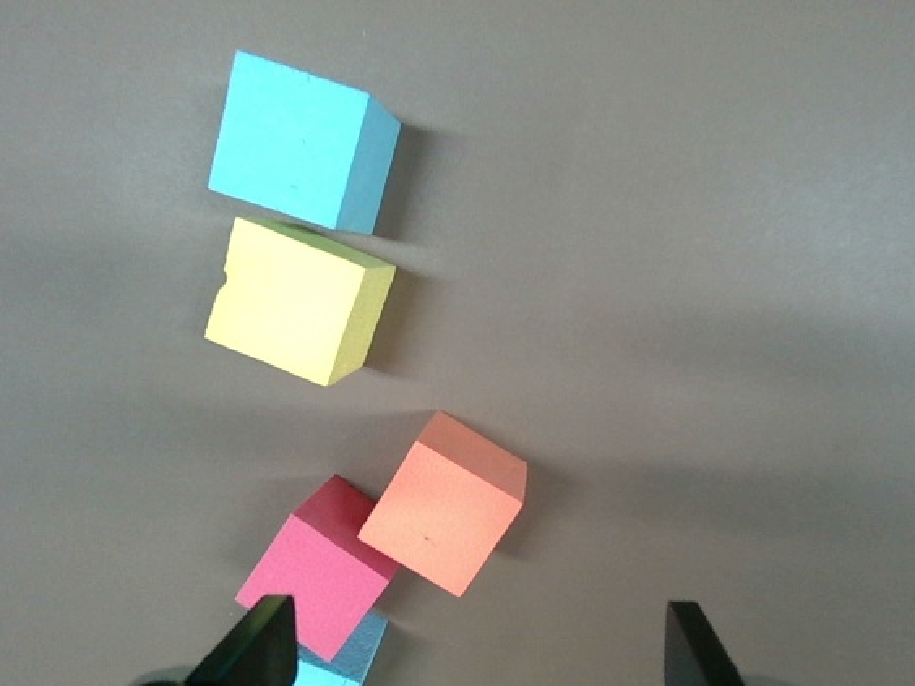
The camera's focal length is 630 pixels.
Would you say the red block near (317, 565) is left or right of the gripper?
left
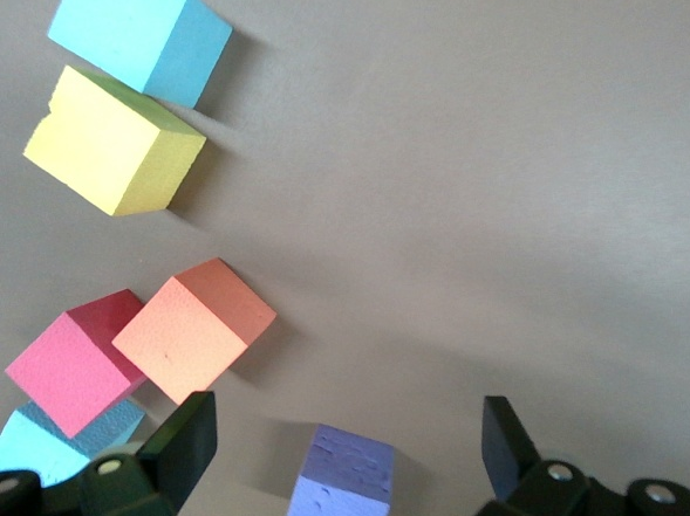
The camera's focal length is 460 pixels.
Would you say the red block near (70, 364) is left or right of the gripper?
left
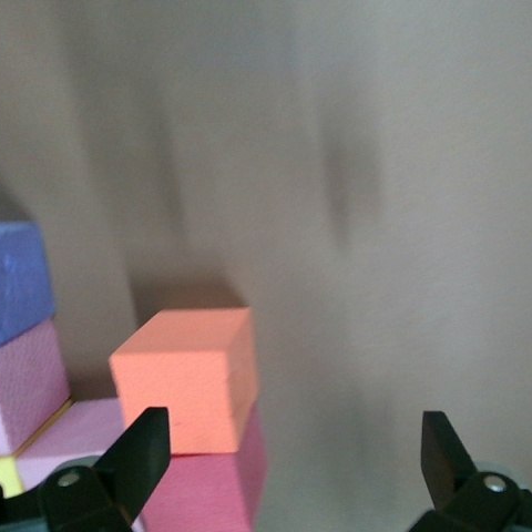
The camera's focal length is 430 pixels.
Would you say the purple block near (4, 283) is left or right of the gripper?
left
